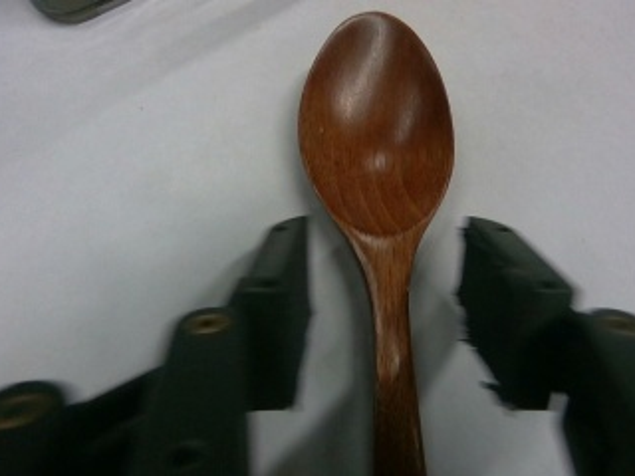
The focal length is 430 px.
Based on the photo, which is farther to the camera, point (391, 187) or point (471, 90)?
point (471, 90)

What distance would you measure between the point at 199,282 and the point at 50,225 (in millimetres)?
43

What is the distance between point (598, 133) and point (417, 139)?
2.97 inches

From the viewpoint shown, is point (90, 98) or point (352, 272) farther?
point (90, 98)

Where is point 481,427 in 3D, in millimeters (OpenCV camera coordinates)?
(39, 46, 100)

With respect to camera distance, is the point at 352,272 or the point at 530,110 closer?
the point at 352,272

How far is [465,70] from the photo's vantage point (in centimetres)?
14.1

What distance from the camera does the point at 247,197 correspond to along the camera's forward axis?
0.400ft

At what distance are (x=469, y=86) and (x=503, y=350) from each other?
0.098 m

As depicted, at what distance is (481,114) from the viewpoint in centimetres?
13.5

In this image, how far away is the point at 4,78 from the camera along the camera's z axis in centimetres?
13.6

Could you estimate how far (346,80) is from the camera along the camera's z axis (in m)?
0.104

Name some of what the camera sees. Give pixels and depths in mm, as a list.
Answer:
- wooden spoon [378, 149]: 100 mm

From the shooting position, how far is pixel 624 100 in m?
0.138

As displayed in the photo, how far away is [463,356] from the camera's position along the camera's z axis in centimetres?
10.7

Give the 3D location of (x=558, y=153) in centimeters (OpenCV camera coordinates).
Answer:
(7.6, -2.6, 13.0)

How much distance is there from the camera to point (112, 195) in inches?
4.79

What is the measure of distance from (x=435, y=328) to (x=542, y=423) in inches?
1.33
